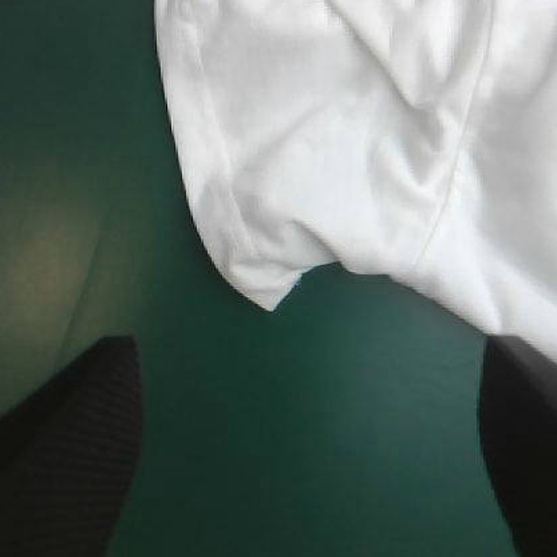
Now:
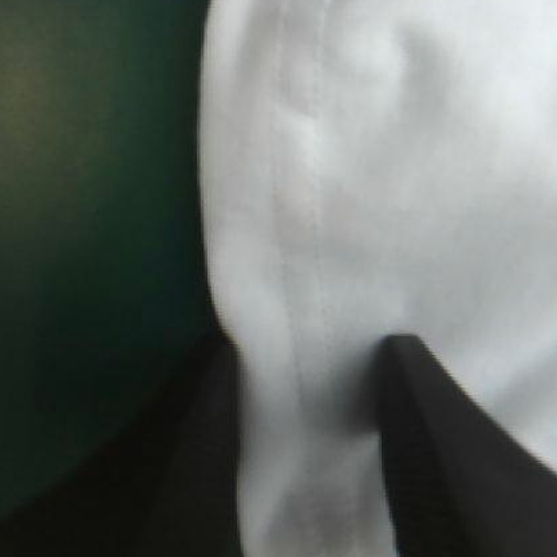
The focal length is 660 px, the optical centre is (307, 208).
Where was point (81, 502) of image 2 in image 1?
on the gripper
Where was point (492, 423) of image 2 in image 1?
on the gripper
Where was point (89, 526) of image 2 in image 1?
on the gripper
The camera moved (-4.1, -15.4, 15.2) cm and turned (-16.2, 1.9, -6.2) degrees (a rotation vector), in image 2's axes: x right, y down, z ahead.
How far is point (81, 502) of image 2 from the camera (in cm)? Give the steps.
Match in image 1: it moves with the camera, so can't triangulate
Depth: about 6.8 cm
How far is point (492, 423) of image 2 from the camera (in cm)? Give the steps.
Match in image 1: it moves with the camera, so can't triangulate
Depth: about 8.7 cm
